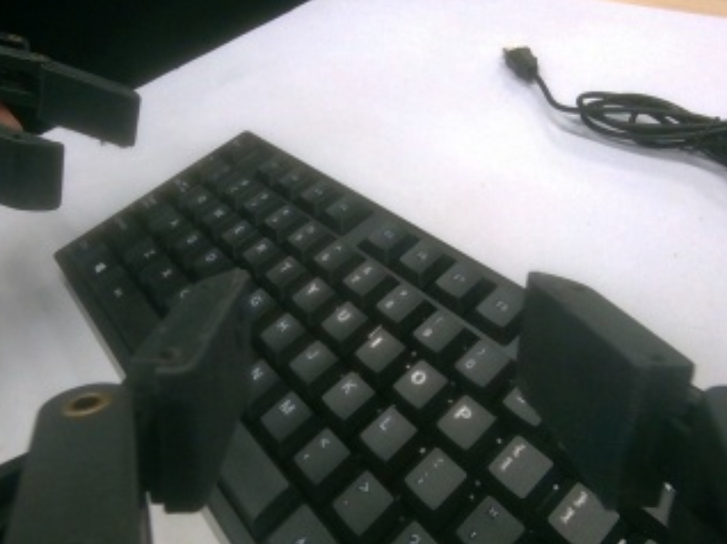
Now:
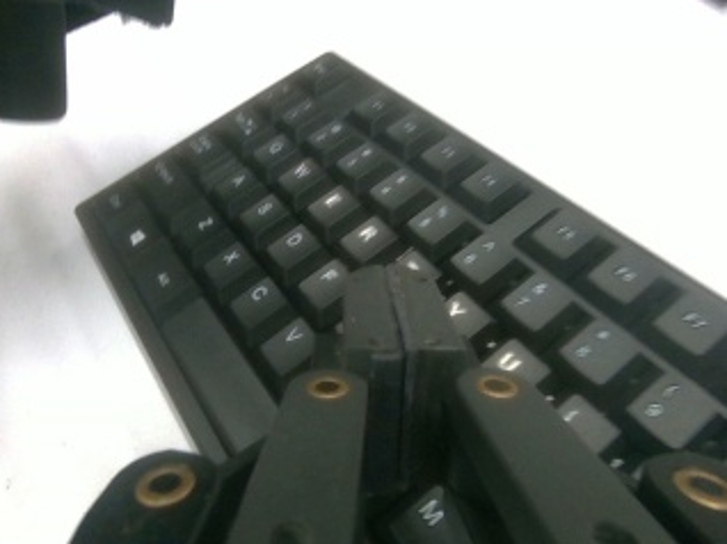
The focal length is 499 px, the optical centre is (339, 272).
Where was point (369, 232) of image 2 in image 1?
[261, 247]
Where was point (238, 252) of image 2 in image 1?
[172, 269]
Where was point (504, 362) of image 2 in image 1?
[340, 316]
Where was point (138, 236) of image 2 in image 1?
[100, 267]
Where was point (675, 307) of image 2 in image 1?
[449, 271]
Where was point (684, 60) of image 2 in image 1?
[500, 119]
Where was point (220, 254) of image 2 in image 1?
[159, 272]
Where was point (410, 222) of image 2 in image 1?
[289, 238]
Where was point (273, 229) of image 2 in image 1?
[197, 252]
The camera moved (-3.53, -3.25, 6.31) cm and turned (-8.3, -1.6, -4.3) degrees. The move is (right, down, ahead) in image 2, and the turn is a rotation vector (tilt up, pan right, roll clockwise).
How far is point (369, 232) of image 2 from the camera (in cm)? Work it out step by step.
Same point in image 1: (261, 247)
Lens distortion: small
Corrected for the turn = (261, 247) rotated by (8.3, 1.6, 4.3) degrees = (279, 168)
Parallax in x = 279 - 369 = -90 px
Pixels from centre = 279 - 339 = -60 px
Depth = (focal length · move right - pixels from centre · move ahead) / parallax = (499 · (-3.53) - (-60) · 6.31) / (-90) = (-1761.47 - (-378.6)) / (-90) = -1382.87 / (-90) = 15.4 cm
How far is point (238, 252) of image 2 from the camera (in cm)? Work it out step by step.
Same point in image 1: (172, 269)
Lens distortion: small
Corrected for the turn = (172, 269) rotated by (8.3, 1.6, 4.3) degrees = (189, 184)
Parallax in y = 184 - 252 = -68 px
Pixels from centre = 184 - 272 = -88 px
Depth = (focal length · move down - pixels from centre · move ahead) / parallax = (499 · (-3.25) - (-88) · 6.31) / (-68) = (-1621.75 - (-555.28)) / (-68) = -1066.47 / (-68) = 15.7 cm
